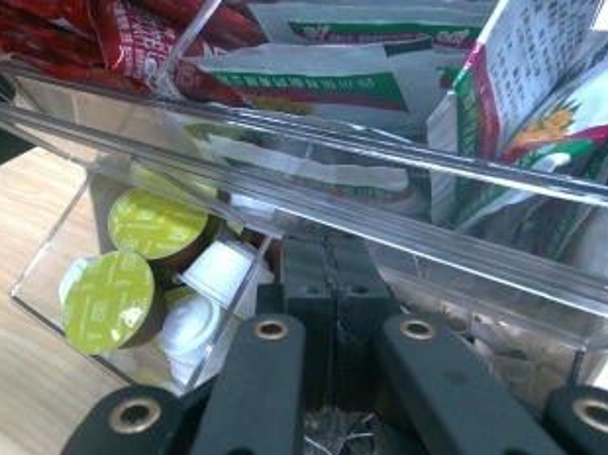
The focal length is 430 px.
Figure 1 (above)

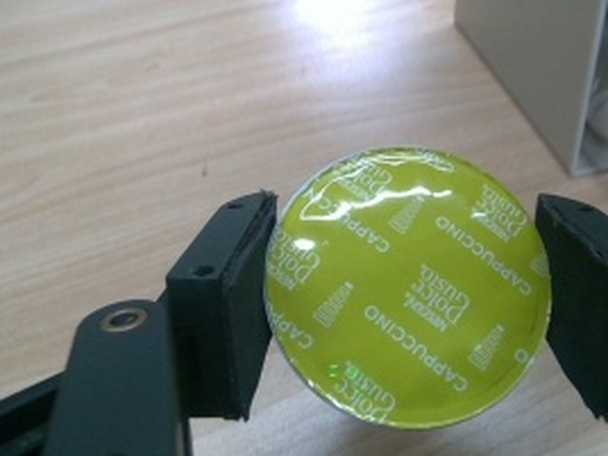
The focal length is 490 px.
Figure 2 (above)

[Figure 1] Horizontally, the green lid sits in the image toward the left.
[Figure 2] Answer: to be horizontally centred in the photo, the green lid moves left.
